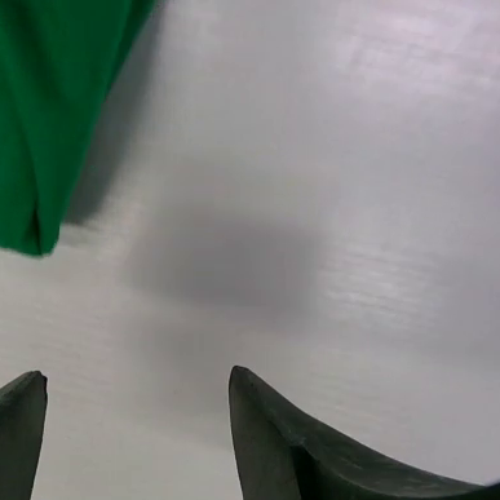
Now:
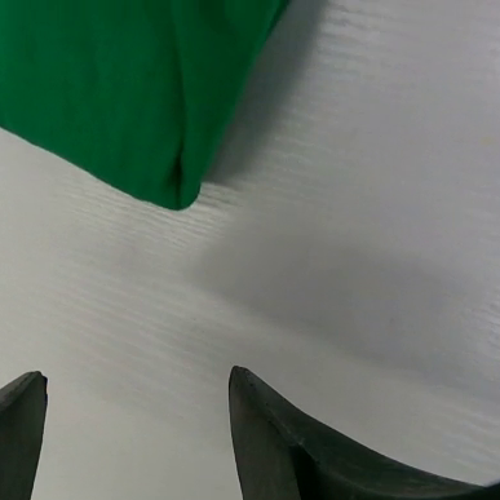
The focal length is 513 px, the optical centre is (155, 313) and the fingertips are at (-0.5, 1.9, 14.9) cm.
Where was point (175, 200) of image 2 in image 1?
[36, 248]
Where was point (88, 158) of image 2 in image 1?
out of view
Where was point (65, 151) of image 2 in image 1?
out of view
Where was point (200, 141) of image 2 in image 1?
[53, 201]
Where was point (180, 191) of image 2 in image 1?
[40, 242]
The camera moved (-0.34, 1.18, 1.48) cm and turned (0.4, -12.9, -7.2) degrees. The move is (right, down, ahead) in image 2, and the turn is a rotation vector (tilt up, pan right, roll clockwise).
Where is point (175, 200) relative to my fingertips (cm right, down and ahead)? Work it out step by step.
In image 1: (36, 248)
Lens distortion: small
Without the rotation = (36, 248) rotated by (-0.4, 12.9, 7.2) degrees = (162, 246)
Disparity in y = 246 - 200 = 46 px
Pixels from centre = 246 - 313 = -67 px
Depth = (focal length · move down - pixels from centre · move ahead) / disparity = (513 · 1.18 - (-67) · 1.48) / 46 = (605.34 - (-99.16)) / 46 = 704.5 / 46 = 15.3 cm
Right of the camera = (x - centre x) · depth / focal length = (175 - 155) · 15.3 / 513 = 0.6 cm
Down from the camera = (y - centre y) · depth / focal length = (200 - 313) · 15.3 / 513 = -3.4 cm
Offset = (right, down, depth) - fingertips = (0.6, -3.4, 15.3) - (-0.5, 1.9, 14.9) = (1.1, -5.3, 0.4) cm
If I closed now, would that point be between the fingertips? no
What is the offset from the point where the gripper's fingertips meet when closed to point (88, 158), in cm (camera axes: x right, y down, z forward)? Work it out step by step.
In image 1: out of view, so can't triangulate
Depth by eye ≈ 15.7 cm
Right of the camera = (x - centre x) · depth / focal length = (88 - 155) · 15.7 / 513 = -2.1 cm
Down from the camera = (y - centre y) · depth / focal length = (158 - 313) · 15.7 / 513 = -4.7 cm
Offset = (right, down, depth) - fingertips = (-2.1, -4.7, 15.7) - (-0.5, 1.9, 14.9) = (-1.6, -6.6, 0.8) cm
If I closed now, would that point be between the fingertips? no
